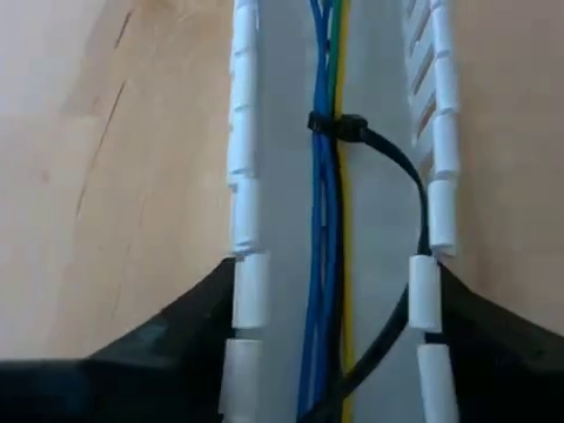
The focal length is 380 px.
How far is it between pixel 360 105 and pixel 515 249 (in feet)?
0.21

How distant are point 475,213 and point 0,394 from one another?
4.20 inches

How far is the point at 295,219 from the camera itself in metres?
0.11

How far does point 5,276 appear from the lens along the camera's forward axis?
0.10 m

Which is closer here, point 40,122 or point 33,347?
point 33,347

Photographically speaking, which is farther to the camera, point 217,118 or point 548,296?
point 217,118

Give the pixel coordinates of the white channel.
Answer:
[382,235]

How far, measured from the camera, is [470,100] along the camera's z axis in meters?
0.11

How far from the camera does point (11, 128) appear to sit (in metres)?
0.12

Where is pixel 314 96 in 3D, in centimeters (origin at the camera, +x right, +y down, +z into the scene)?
(1.0, -3.7, 12.2)

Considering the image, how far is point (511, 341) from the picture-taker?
62mm

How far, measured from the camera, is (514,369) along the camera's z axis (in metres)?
0.06

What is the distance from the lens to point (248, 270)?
0.10 metres

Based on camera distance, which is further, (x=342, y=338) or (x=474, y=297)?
(x=342, y=338)

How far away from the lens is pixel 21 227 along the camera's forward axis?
107 millimetres

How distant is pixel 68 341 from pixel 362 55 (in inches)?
4.83

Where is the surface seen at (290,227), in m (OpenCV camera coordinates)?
(0.003, 0.005, 0.110)

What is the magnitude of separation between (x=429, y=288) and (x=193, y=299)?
52 millimetres

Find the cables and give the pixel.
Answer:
(324, 235)
